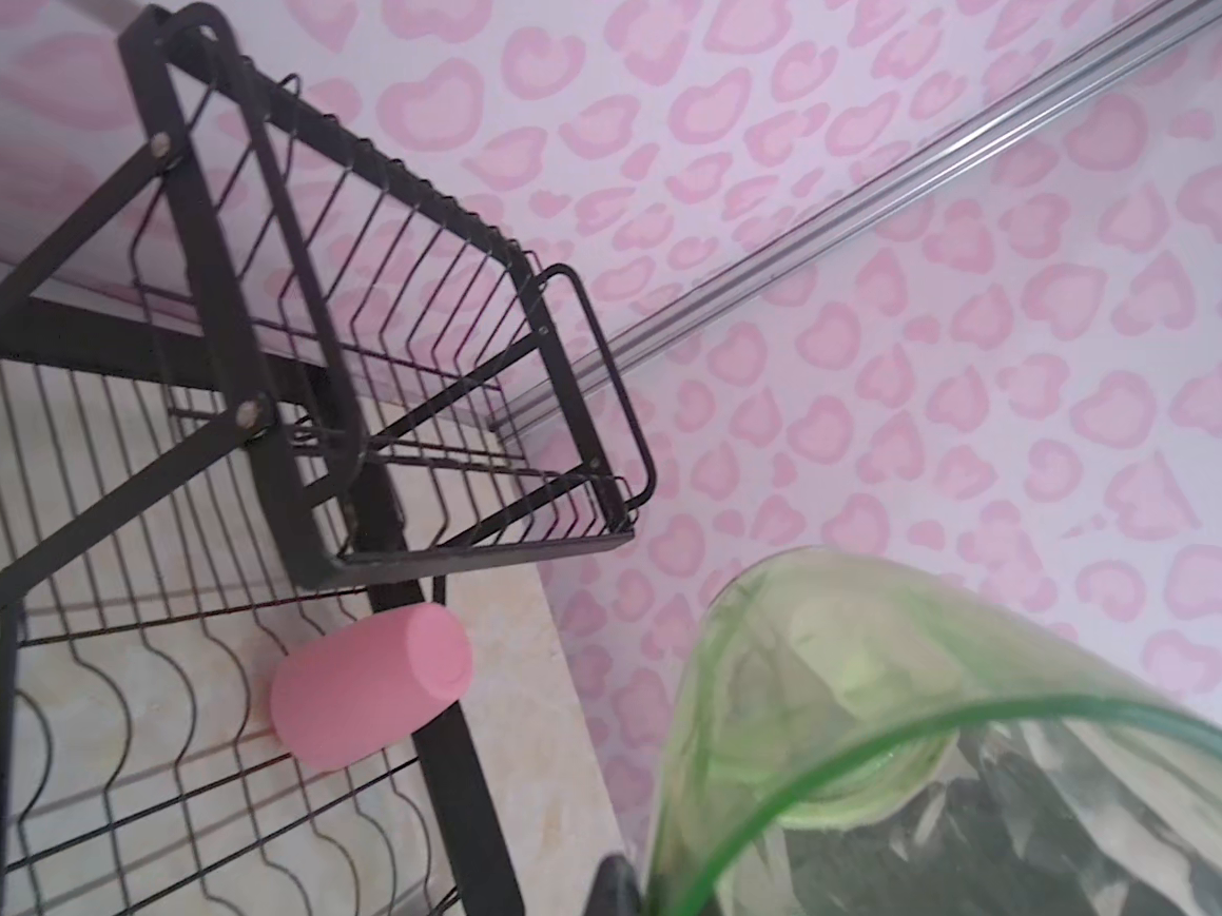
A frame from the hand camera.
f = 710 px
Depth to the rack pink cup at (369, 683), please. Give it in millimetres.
413 mm
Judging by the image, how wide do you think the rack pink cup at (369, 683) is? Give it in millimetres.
72 mm
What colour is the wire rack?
The wire rack is black.
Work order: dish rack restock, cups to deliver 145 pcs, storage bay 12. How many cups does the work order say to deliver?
The work order says to deliver 145 pcs.
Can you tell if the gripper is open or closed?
No, too little of the gripper is visible to tell whether it is open or closed.
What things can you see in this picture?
There is a black wire rack, a pink cup, a clear green-tinted cup, a metal strip and a patterned wall covering.
